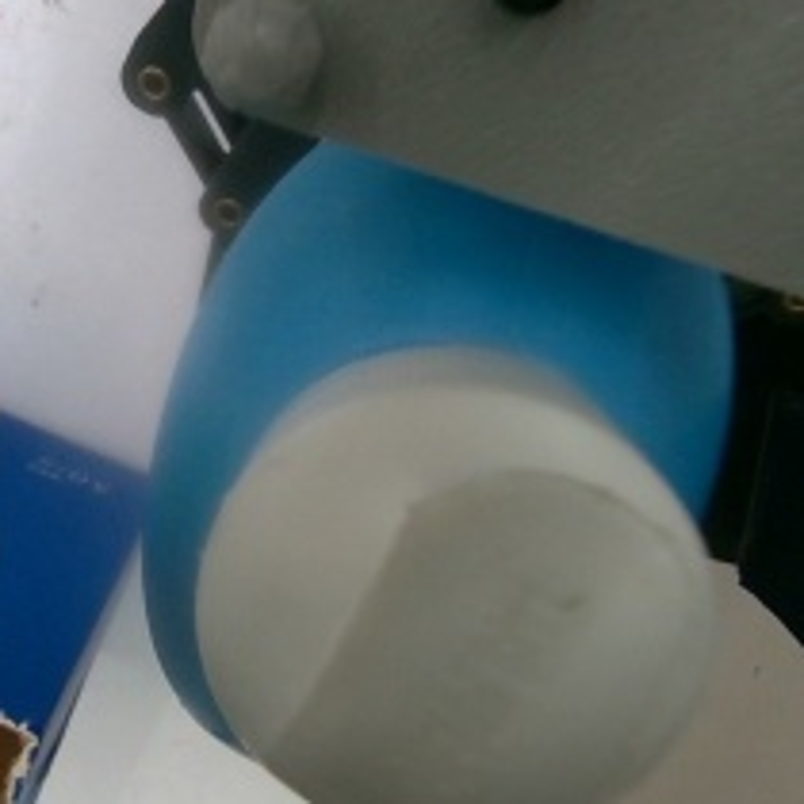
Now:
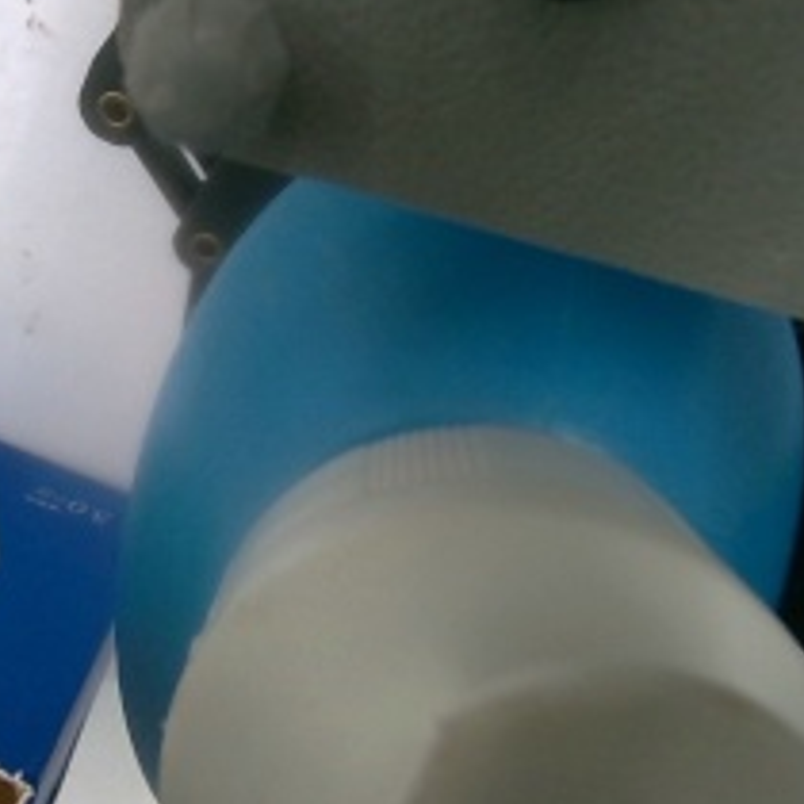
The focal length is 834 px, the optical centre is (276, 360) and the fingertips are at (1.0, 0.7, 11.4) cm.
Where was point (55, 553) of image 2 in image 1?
[58, 517]
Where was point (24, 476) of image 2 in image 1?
[26, 447]
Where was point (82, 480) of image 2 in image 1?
[82, 452]
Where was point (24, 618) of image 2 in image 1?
[28, 579]
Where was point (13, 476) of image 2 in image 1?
[14, 447]
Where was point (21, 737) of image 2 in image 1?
[26, 688]
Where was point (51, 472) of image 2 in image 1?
[52, 443]
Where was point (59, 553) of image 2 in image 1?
[62, 517]
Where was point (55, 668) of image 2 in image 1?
[59, 625]
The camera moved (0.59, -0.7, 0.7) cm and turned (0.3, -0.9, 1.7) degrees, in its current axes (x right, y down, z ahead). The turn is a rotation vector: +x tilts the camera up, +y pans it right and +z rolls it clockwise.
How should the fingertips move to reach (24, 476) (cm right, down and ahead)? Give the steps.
In image 1: (26, 447)
Lens distortion: small
Without the rotation = (26, 447) rotated by (-0.3, 0.9, -1.7) degrees = (43, 458)
Shift in x = 43 - 24 = 19 px
Pixels from centre = 43 - 276 = -233 px
Depth = (focal length * move right - pixels from centre * move ahead) / shift = (834 * 0.59 - (-233) * 0.7) / 19 = (492.06 - (-163.1)) / 19 = 655.16 / 19 = 34.5 cm
Right of the camera = (x - centre x) * depth / focal length = (24 - 276) * 34.5 / 834 = -10.4 cm
Down from the camera = (y - centre y) * depth / focal length = (476 - 360) * 34.5 / 834 = 4.8 cm
Offset = (right, down, depth) - fingertips = (-10.4, 4.8, 34.5) - (1.0, 0.7, 11.4) = (-11.4, 4.1, 23.1) cm
Between the fingers? no
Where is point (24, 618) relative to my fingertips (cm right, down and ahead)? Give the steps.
In image 1: (28, 579)
Lens distortion: small
Without the rotation = (28, 579) rotated by (-0.3, 0.9, -1.7) degrees = (48, 590)
Shift in y = 590 - 618 = -28 px
Pixels from centre = 590 - 360 = 230 px
Depth = (focal length * move down - pixels from centre * move ahead) / shift = (834 * (-0.7) - 230 * 0.7) / (-28) = (-583.8 - 161) / (-28) = -744.8 / (-28) = 26.6 cm
Right of the camera = (x - centre x) * depth / focal length = (24 - 276) * 26.6 / 834 = -8.0 cm
Down from the camera = (y - centre y) * depth / focal length = (618 - 360) * 26.6 / 834 = 8.2 cm
Offset = (right, down, depth) - fingertips = (-8.0, 8.2, 26.6) - (1.0, 0.7, 11.4) = (-9.0, 7.5, 15.2) cm
Between the fingers? no
